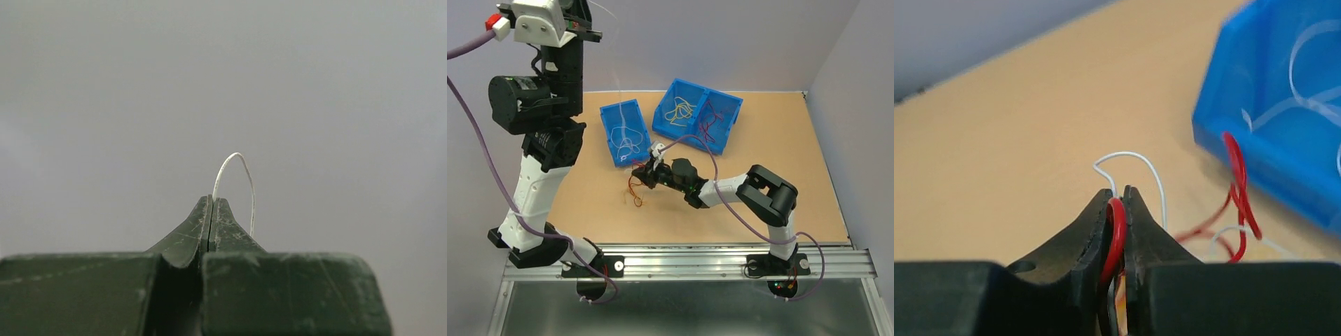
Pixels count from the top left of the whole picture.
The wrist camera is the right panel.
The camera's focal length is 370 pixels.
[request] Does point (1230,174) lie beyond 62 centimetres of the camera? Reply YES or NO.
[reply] NO
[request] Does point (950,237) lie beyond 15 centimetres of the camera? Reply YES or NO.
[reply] YES
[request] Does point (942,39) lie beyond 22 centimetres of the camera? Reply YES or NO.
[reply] YES
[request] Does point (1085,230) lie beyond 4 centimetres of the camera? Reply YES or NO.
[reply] YES
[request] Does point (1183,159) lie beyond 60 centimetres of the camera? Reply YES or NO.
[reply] NO
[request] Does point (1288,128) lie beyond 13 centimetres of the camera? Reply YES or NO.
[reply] YES
